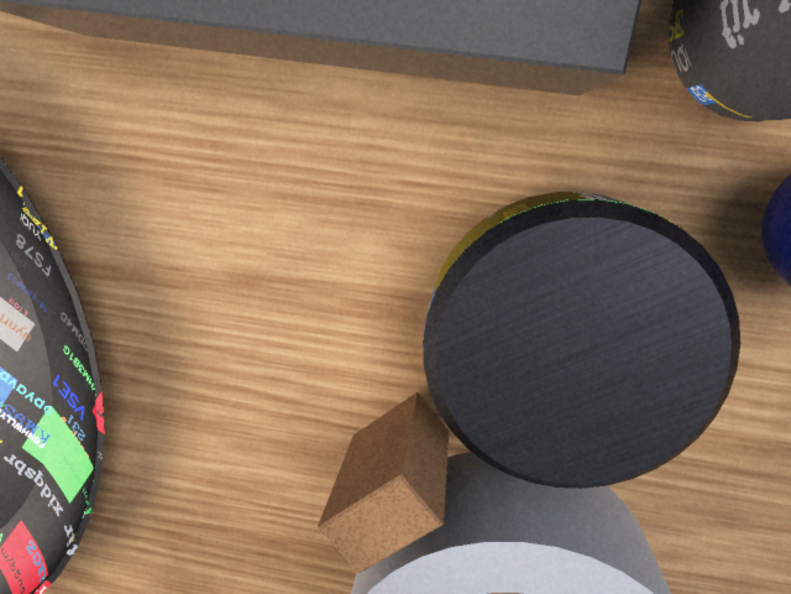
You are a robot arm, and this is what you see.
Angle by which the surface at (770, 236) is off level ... 86°
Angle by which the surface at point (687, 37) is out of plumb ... 0°
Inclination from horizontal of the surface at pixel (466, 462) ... 90°
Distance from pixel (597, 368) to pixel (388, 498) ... 7 cm
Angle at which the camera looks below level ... 73°
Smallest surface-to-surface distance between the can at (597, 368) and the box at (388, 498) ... 1 cm
